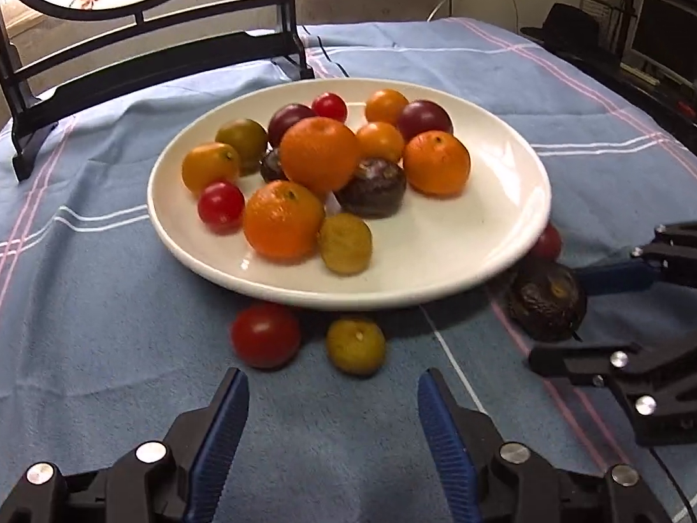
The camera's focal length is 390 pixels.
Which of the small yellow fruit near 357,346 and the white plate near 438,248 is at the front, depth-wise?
The small yellow fruit
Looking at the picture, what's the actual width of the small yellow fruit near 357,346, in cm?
2.5 cm
